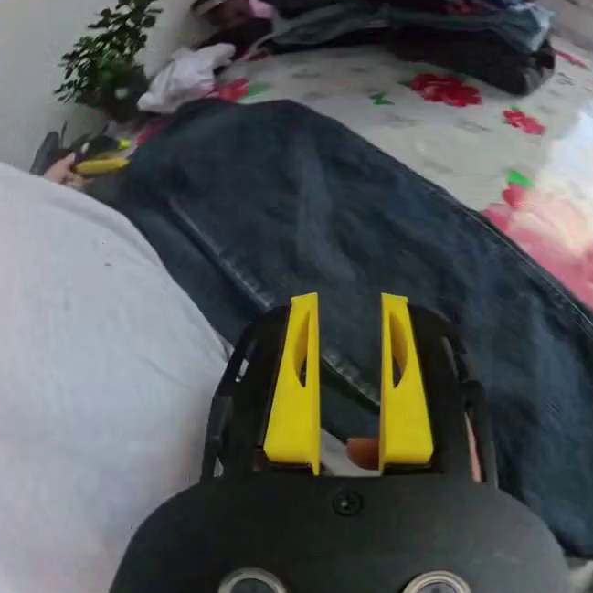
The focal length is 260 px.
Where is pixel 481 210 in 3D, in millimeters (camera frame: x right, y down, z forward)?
(256, -124, 288)

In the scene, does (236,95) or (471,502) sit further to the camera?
(236,95)

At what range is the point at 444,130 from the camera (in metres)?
0.358

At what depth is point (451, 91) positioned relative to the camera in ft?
1.286

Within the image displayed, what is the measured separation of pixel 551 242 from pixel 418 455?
39.1 cm

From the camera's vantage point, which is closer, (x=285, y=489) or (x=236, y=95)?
(x=285, y=489)

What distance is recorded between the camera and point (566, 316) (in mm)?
199

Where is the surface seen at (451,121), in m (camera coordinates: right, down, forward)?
(0.280, -0.339, 0.361)

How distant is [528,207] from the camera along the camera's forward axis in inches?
10.46

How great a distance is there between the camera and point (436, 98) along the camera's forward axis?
395mm

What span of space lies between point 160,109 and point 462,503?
102.5 cm

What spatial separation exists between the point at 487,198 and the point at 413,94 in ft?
1.054

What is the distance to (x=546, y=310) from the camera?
0.704 ft

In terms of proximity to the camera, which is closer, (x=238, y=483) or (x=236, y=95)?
(x=238, y=483)

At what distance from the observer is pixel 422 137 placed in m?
0.364

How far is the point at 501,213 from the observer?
27.8cm

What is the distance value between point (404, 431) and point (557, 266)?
37.0 cm

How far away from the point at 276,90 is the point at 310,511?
79.1 cm

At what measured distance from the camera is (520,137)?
307mm

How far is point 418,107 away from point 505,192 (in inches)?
10.27

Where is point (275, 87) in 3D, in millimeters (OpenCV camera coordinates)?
(-78, -567, 571)
